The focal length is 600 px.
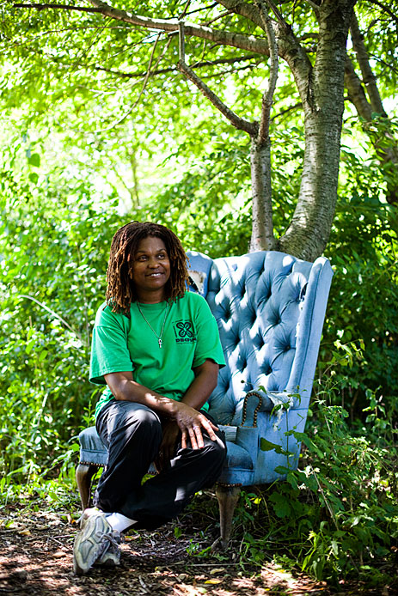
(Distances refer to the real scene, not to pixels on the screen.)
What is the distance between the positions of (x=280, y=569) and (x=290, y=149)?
3.35 meters

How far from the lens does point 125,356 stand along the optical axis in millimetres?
2469

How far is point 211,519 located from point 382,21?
421 cm

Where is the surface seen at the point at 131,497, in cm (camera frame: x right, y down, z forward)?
(-24, 73, 219)

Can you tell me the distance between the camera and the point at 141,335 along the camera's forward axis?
2.54 m

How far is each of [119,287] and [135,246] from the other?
189mm

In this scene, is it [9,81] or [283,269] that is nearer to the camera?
[283,269]

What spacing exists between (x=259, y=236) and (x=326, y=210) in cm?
42

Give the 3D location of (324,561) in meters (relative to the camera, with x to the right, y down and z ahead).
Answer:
(0.45, 0.94, 2.14)

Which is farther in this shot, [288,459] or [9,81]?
[9,81]

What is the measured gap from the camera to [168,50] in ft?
16.2

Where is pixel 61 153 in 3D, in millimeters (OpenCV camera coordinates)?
(-1503, -1583, 6559)

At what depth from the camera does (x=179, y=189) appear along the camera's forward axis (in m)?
4.49

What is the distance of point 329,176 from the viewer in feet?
11.5

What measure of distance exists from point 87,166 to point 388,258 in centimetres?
260

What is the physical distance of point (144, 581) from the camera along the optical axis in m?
2.15

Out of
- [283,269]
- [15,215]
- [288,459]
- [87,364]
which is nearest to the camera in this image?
[288,459]

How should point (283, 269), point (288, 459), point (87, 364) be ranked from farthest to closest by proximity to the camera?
point (87, 364)
point (283, 269)
point (288, 459)

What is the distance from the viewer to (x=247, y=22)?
170 inches

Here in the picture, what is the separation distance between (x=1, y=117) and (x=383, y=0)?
332cm

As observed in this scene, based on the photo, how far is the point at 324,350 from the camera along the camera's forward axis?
4.08m

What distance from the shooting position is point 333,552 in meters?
2.08

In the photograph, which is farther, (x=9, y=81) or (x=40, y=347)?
(x=9, y=81)
